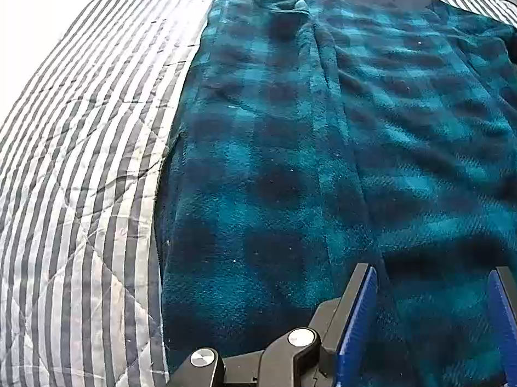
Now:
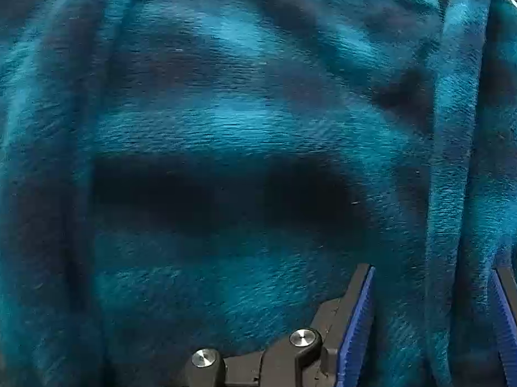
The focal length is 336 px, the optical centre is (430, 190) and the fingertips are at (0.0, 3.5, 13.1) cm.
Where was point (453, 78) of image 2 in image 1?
out of view
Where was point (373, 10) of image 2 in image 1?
[476, 146]
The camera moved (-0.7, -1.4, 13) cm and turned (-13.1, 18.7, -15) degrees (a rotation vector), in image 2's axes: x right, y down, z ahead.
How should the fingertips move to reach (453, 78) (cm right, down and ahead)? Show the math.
Same point in image 1: out of view, so can't triangulate
Depth ≈ 16.1 cm
Right of the camera ≈ 1.2 cm
Down from the camera ≈ -5.6 cm
From the fingertips = (right, down, depth) - fingertips = (1.2, -5.6, 16.1) - (0.0, 3.5, 13.1) = (1.2, -9.1, 3.0) cm
Would the fingertips close on that exact spot? no
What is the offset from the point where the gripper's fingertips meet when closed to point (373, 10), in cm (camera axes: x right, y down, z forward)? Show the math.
Same point in image 1: (476, 146)
Lens distortion: too large to triangulate
Depth ≈ 15.6 cm
Right of the camera ≈ -3.0 cm
Down from the camera ≈ -9.4 cm
From the fingertips = (right, down, depth) - fingertips = (-3.0, -9.4, 15.6) - (0.0, 3.5, 13.1) = (-3.0, -12.9, 2.5) cm
Would the fingertips close on that exact spot? no
